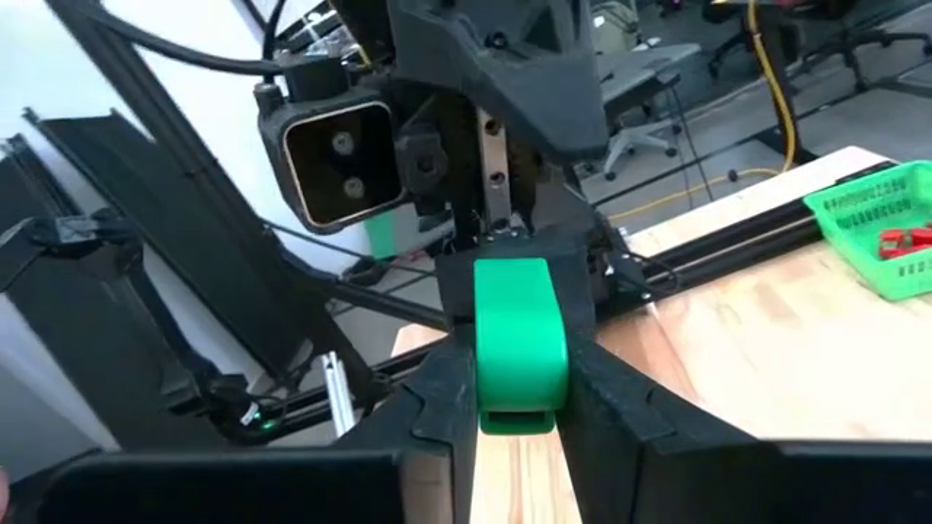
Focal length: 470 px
Edge to edge, how wide is the stapler in mm?
-> 18 mm
Give the true size of the stapler along its longest axis.
A. 38 mm B. 5 mm C. 9 mm D. 19 mm
-> A
